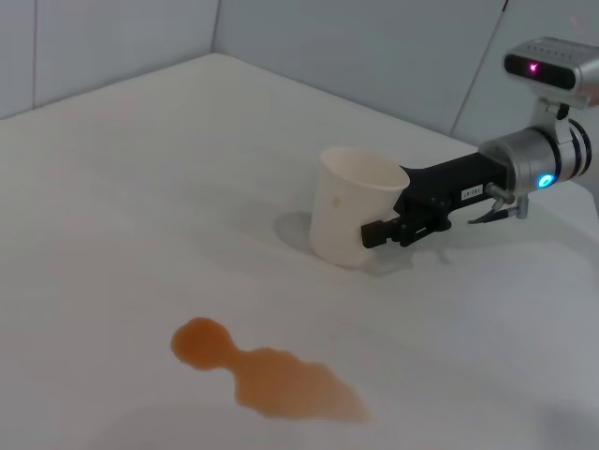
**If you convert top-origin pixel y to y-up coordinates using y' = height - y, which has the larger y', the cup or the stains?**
the cup

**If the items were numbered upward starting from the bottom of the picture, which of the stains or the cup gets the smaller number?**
the stains

